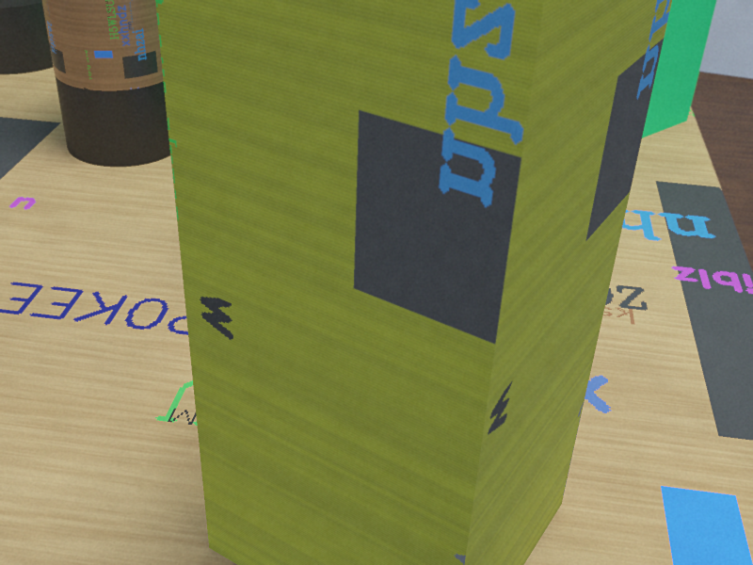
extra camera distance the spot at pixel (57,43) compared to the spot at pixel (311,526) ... 7.8 inches
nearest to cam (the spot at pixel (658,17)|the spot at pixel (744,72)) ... the spot at pixel (658,17)
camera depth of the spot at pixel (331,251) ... 6.9 inches
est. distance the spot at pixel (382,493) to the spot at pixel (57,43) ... 12.2 inches
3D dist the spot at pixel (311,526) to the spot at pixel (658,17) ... 5.6 inches
